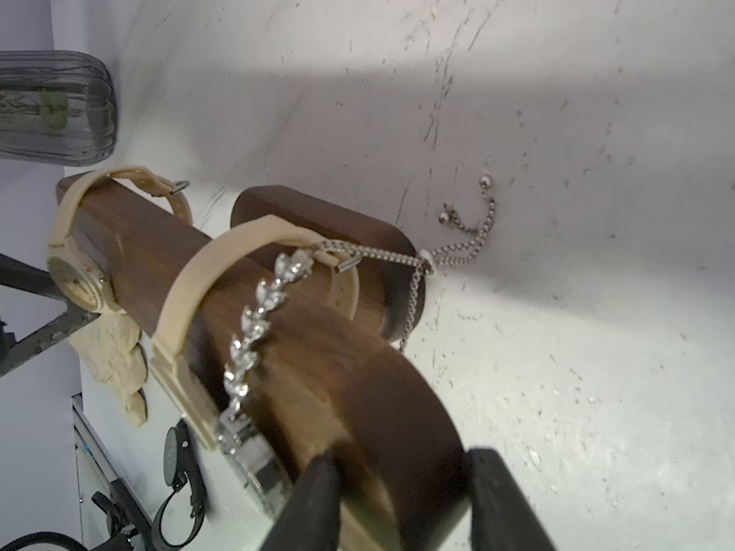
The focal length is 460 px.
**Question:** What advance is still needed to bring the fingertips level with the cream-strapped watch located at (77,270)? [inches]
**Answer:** 4 in

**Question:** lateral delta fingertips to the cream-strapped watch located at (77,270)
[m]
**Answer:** 0.15 m to the left

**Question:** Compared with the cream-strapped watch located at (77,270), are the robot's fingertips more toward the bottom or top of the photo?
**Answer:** bottom

